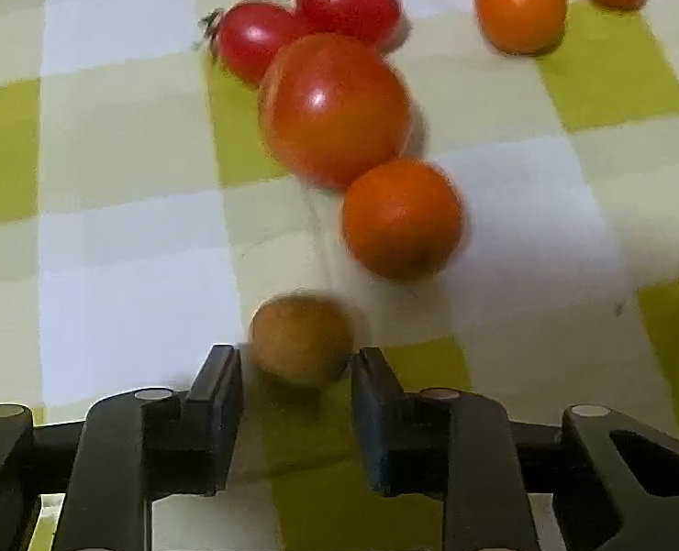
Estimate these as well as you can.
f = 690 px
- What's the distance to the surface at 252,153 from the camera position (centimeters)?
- 20.6 cm
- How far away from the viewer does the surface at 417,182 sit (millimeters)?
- 172 mm
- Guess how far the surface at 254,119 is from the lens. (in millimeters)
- 211 mm
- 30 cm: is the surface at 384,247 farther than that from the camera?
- No
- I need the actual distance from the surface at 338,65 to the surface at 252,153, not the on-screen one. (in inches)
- 1.8 in
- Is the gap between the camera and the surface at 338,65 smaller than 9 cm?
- No
